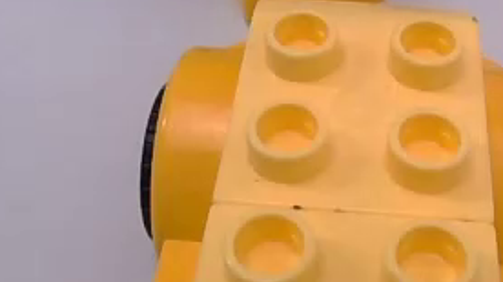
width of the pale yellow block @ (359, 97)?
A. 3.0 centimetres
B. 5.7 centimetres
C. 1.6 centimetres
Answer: A
